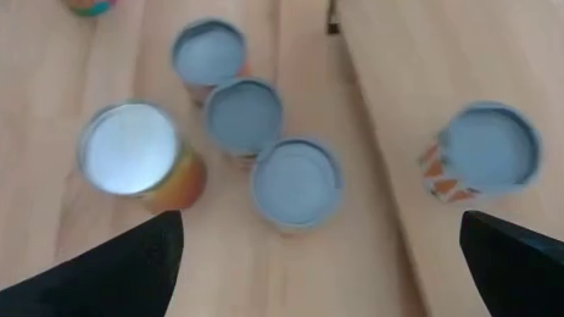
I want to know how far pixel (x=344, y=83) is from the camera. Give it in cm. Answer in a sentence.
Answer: Relative to the camera, pixel (x=344, y=83) sits at a depth of 38.4 centimetres.
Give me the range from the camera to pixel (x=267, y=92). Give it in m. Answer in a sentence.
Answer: The z-distance from the camera to pixel (x=267, y=92) is 0.323 metres.
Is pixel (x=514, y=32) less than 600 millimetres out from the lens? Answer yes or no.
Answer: Yes
